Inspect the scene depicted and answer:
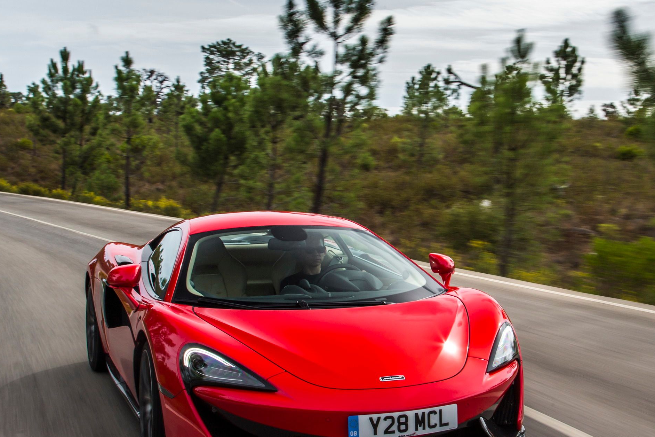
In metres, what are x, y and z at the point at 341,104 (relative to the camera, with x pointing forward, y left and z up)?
(22.02, -0.43, 3.33)

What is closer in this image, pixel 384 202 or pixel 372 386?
pixel 372 386

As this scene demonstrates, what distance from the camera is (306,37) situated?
21.6 metres

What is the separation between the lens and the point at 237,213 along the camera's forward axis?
17.2ft

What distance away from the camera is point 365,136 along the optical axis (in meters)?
22.3

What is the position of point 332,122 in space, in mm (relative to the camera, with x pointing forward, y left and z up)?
(22457, -170, 2858)

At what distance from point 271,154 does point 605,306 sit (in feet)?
62.8

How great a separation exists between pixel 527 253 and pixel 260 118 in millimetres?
10599

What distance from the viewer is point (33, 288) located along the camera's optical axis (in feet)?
32.0

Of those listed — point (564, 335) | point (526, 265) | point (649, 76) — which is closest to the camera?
point (564, 335)

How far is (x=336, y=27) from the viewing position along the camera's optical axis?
70.3 ft

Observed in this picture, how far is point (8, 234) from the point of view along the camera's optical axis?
1680 cm

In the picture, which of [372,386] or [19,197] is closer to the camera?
[372,386]

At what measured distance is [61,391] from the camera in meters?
5.24

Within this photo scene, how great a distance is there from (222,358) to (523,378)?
184 centimetres

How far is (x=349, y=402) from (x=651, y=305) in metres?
6.45

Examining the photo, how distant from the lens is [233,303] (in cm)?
401

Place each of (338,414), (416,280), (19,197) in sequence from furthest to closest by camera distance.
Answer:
(19,197)
(416,280)
(338,414)

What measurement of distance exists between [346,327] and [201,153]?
28.5m

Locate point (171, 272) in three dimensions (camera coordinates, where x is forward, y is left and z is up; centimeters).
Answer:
(439, 90, -31)

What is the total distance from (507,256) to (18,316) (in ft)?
40.7

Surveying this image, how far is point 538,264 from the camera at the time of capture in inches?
715

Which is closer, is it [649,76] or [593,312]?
[593,312]
